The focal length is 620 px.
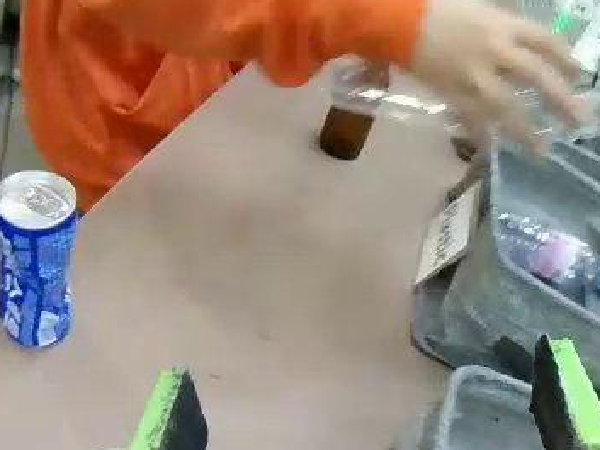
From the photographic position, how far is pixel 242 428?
0.42 metres

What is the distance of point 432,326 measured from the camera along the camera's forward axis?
529 mm

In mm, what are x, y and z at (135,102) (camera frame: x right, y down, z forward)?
(-198, -145, 709)

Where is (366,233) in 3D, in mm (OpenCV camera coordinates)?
(68, 9, 627)

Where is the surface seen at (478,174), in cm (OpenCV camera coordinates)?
(18.9, -5.4, 63.3)

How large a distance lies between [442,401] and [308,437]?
102 mm

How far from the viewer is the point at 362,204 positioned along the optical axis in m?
0.66

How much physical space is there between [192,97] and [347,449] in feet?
1.60

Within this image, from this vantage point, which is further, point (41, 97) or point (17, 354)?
point (41, 97)

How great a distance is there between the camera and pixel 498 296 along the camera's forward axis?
45.9 centimetres

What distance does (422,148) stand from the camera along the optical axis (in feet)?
2.60

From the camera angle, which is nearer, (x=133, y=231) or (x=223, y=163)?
(x=133, y=231)

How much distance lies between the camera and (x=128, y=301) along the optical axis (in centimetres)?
47.3

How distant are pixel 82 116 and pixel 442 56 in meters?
0.46

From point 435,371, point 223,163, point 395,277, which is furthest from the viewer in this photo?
point 223,163

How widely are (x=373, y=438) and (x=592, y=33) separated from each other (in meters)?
1.86

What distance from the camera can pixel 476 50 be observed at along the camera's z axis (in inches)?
15.75

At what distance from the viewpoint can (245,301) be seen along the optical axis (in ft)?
1.67

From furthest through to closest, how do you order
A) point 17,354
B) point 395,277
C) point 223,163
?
point 223,163 > point 395,277 > point 17,354

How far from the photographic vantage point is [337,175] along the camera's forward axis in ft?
2.27

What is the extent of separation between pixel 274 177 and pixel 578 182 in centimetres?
36.0

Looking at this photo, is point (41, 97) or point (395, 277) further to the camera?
point (41, 97)

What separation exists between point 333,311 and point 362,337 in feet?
0.11
